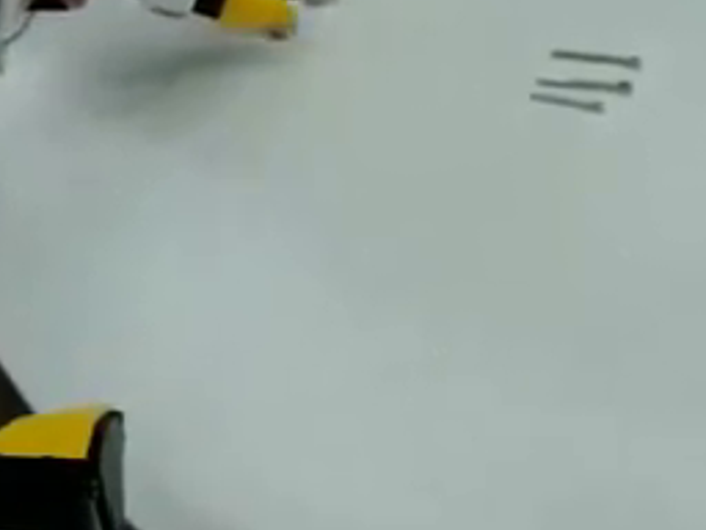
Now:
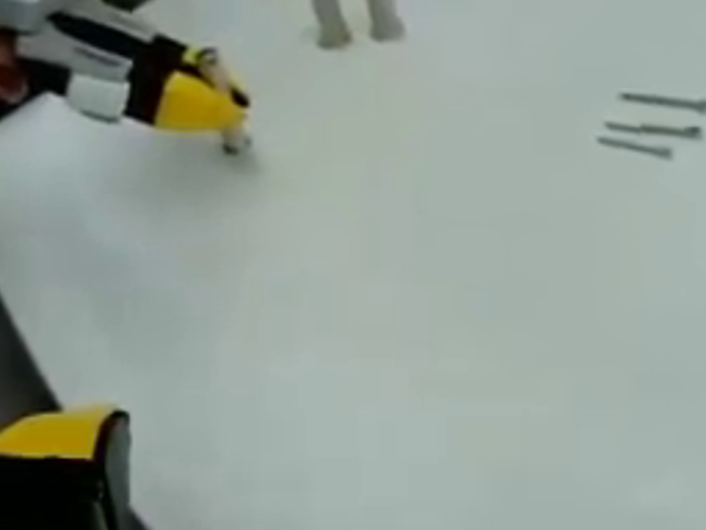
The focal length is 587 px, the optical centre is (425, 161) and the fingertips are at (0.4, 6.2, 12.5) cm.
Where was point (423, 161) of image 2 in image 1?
[361, 122]
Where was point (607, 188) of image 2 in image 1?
[541, 143]
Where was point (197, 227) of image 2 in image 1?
[149, 196]
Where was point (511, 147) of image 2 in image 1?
[446, 106]
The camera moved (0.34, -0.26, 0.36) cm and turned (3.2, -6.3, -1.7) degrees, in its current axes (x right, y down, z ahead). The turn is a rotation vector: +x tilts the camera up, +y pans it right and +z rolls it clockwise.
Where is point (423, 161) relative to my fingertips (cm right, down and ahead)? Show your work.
Same point in image 1: (361, 122)
Lens distortion: small
Without the rotation = (361, 122) rotated by (-3.2, 6.3, 1.7) degrees = (427, 154)
Parallax in y = 154 - 161 = -7 px, too small to triangulate
Depth ~ 30.9 cm
Right of the camera = (x - centre x) * depth / focal length = (423 - 425) * 30.9 / 587 = -0.1 cm
Down from the camera = (y - centre y) * depth / focal length = (161 - 161) * 30.9 / 587 = 0.0 cm
Offset = (right, down, depth) - fingertips = (-0.1, 0.0, 30.9) - (0.4, 6.2, 12.5) = (-0.5, -6.2, 18.4) cm
Between the fingers? no
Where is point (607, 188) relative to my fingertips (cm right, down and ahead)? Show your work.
Same point in image 1: (541, 143)
Lens distortion: small
Without the rotation = (541, 143) rotated by (-3.2, 6.3, 1.7) degrees = (610, 180)
Parallax in y = 180 - 188 = -8 px, too small to triangulate
Depth ~ 27.0 cm
Right of the camera ~ 8.6 cm
Down from the camera ~ 1.3 cm
Offset = (right, down, depth) - fingertips = (8.6, 1.3, 27.0) - (0.4, 6.2, 12.5) = (8.2, -4.9, 14.5) cm
Between the fingers? no
